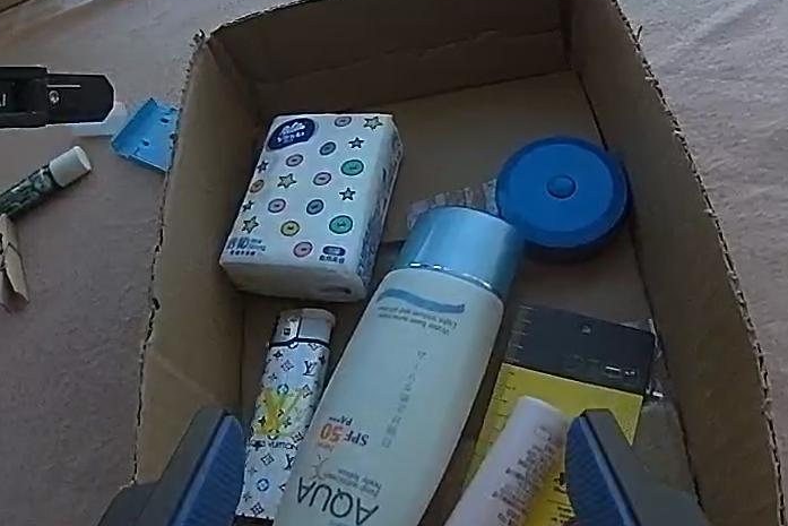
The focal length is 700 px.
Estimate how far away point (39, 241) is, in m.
0.33
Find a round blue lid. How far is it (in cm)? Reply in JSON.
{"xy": [564, 190], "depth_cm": 25.2}
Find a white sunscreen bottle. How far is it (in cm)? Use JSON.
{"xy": [375, 450], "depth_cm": 20.0}
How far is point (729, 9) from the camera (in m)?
0.32
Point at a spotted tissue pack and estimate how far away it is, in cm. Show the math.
Position in the image: (326, 170)
Edge pixels: (248, 187), (383, 219)
Span in the image = √((383 - 248)² + (219 - 187)²) = 139 px
Actual span ≈ 5.5 cm
Depth = focal length · actual span / span in the image = 700 · 5.5 / 139 = 27.7 cm
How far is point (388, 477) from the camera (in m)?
0.20
